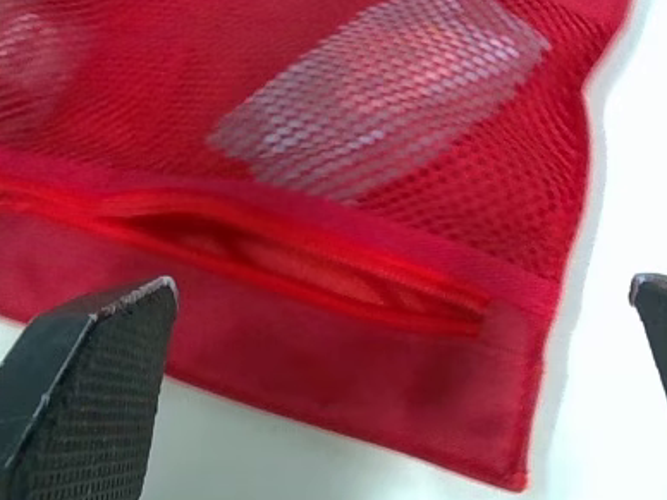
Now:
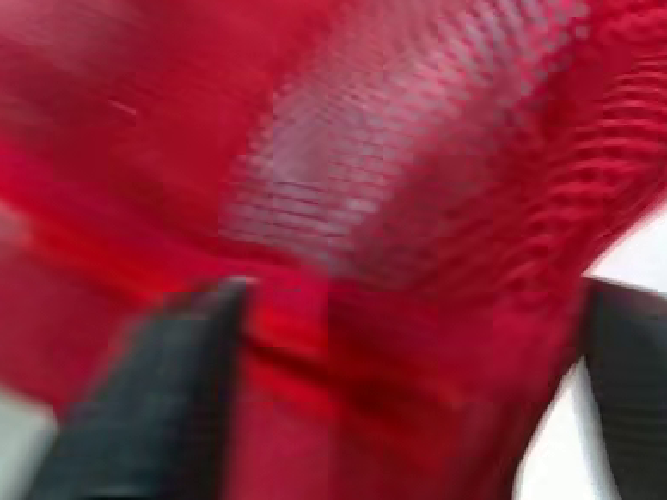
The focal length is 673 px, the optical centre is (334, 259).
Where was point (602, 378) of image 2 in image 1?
on the gripper
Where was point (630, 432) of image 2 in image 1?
on the gripper
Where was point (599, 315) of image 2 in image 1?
on the gripper
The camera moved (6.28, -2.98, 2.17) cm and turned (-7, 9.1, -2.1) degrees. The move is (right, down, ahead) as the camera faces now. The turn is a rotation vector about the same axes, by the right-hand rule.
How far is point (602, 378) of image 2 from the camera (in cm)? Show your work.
Match in image 1: it moves with the camera, so can't triangulate
Depth ≈ 8.8 cm
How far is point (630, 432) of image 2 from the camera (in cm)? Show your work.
Match in image 1: it moves with the camera, so can't triangulate
Depth ≈ 7.9 cm
